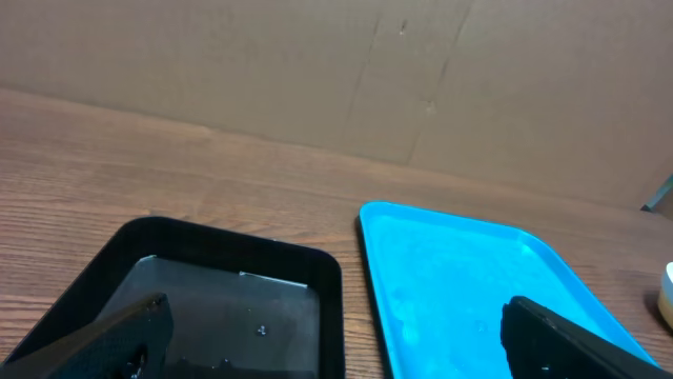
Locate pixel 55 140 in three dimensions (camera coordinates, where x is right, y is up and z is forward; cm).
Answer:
(-35.3, 6.3, 42.2)

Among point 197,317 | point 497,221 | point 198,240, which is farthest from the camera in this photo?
point 497,221

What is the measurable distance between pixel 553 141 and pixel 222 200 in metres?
0.678

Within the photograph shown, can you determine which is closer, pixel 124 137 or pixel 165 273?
pixel 165 273

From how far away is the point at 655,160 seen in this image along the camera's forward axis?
79.1 cm

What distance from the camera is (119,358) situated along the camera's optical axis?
7.5 centimetres

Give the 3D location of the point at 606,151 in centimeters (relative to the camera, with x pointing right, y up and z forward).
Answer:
(59.8, 8.8, 75.4)

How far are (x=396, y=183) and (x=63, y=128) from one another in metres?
0.494

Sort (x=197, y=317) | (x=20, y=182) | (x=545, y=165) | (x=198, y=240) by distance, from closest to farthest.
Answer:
1. (x=197, y=317)
2. (x=198, y=240)
3. (x=20, y=182)
4. (x=545, y=165)

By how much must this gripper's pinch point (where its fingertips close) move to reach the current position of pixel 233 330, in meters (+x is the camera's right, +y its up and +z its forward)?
(-0.081, -0.077, 0.174)

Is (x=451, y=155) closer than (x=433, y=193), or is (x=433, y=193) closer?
(x=433, y=193)

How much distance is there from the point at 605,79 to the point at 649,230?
36.3cm

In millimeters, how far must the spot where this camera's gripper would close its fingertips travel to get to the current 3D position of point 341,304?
192

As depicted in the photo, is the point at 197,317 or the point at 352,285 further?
the point at 352,285

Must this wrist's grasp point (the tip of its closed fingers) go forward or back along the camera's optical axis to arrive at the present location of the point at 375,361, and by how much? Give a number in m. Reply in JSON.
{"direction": "forward", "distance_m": 0.189}

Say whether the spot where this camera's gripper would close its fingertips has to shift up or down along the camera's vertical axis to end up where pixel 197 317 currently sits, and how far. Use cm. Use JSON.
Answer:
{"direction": "down", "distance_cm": 6.6}

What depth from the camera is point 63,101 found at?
51.1 centimetres

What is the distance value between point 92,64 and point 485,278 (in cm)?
63.1

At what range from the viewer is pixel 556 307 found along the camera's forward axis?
0.414 m

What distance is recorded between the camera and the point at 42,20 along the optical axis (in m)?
0.469

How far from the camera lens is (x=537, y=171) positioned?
74.9cm

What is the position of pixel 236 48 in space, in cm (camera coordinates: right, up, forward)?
(-15.8, 22.0, 52.8)

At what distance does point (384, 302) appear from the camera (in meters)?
0.339

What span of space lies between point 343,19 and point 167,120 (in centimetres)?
32.5

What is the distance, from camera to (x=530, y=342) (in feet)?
0.266

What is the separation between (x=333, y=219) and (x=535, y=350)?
0.370m

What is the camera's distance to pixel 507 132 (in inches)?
26.96
